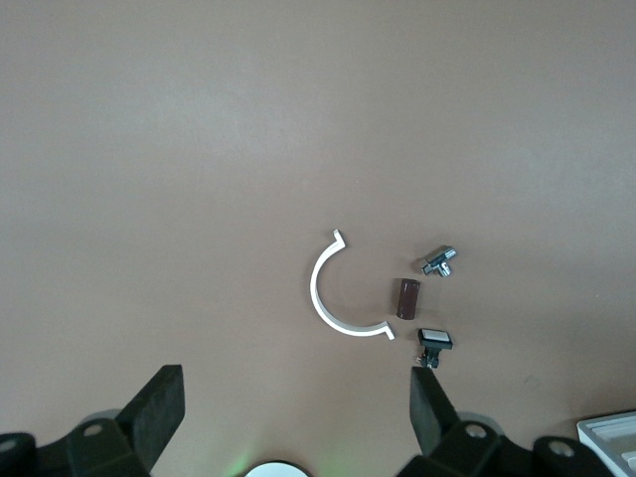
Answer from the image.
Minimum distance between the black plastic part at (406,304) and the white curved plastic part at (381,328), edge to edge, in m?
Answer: 0.019 m.
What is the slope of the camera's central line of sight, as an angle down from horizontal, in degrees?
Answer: 80 degrees.
